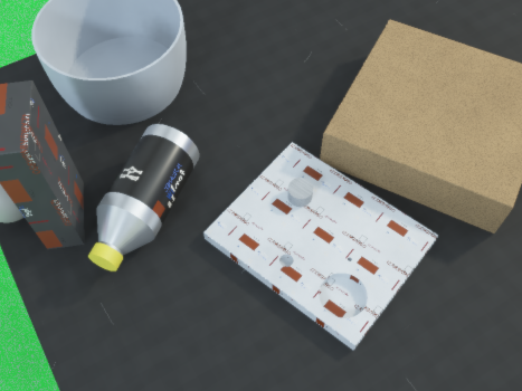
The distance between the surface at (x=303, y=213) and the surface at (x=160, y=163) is 15.5 centimeters.
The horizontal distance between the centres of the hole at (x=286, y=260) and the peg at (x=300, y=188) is 7.7 centimeters.
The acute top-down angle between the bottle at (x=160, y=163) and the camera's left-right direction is 68°.
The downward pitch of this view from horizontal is 58°.
